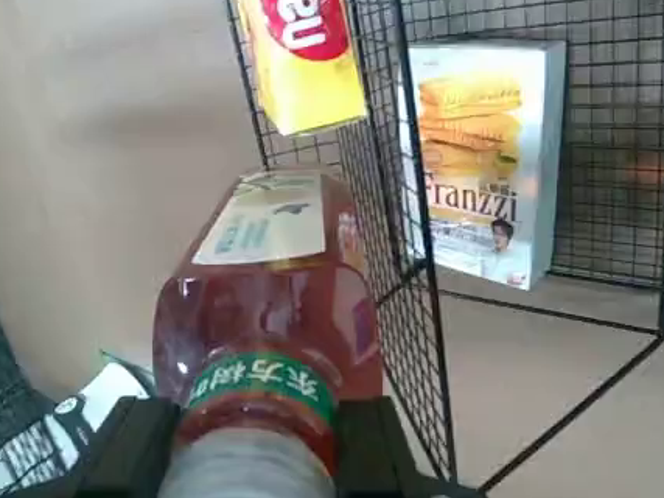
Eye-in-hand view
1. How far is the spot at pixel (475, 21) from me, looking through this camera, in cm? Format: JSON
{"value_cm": 40.1}
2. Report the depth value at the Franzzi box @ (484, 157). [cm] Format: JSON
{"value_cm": 38.8}
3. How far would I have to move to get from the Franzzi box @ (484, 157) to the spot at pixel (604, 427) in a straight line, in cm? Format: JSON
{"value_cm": 24.8}
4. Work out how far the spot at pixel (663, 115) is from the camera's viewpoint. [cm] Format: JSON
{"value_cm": 36.1}
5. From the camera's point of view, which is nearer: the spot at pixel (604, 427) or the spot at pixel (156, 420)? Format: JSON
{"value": "spot at pixel (156, 420)"}
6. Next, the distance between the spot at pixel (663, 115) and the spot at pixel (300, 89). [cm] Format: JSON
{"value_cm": 24.1}
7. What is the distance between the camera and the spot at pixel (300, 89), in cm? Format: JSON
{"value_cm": 23.7}
